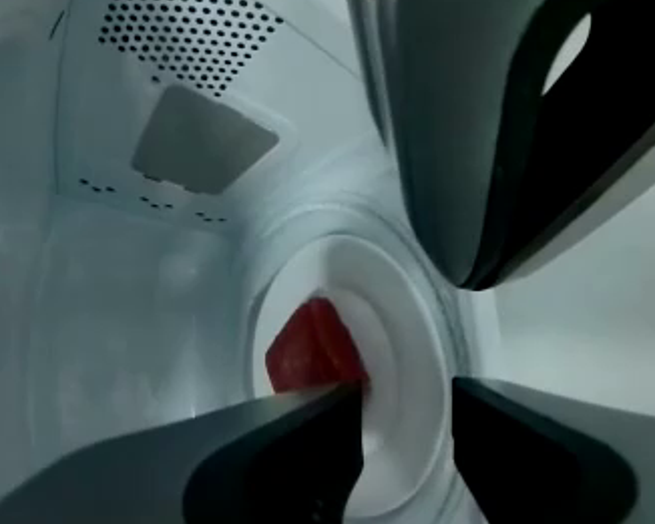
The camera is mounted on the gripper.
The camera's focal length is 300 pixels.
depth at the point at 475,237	0.067 m
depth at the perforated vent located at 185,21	0.101 m
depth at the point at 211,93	0.140 m
